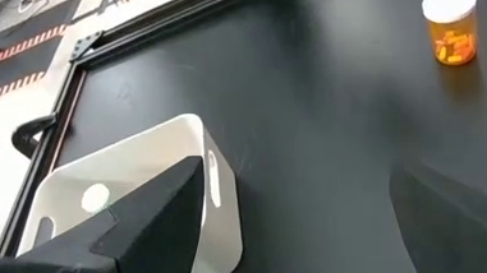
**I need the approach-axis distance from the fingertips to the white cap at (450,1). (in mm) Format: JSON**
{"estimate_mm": 287}

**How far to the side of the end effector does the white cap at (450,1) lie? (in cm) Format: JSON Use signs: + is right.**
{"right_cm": 16.0}

